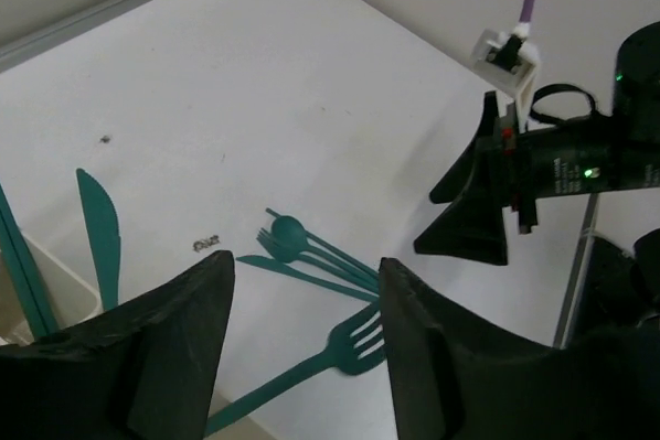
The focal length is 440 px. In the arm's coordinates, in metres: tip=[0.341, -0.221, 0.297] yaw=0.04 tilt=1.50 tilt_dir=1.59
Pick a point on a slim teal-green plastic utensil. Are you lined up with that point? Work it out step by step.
Slim teal-green plastic utensil: pixel (98, 210)
Where the gripper would land if lowered vertically: (231, 416)
Error right in the image ≈ -0.087 m
Error up in the image ≈ 0.047 m
Image right, in the arm's axes = (cos(yaw), sin(yaw)) = (cos(0.04), sin(0.04)) = (0.999, 0.040)
Image up, in the arm's axes = (-sin(yaw), cos(yaw)) = (-0.040, 0.999)
Move = error right · image right + error up · image up = -0.087 · (0.999, 0.040) + 0.047 · (-0.040, 0.999) = (-0.089, 0.043) m
Target = tip + move = (0.341, -0.221) + (-0.089, 0.043) = (0.252, -0.178) m
Distance to move = √((-0.089)² + 0.043²) = 0.099 m
Lined up (within 0.02 m)? 0.099 ≥ 0.02, so no
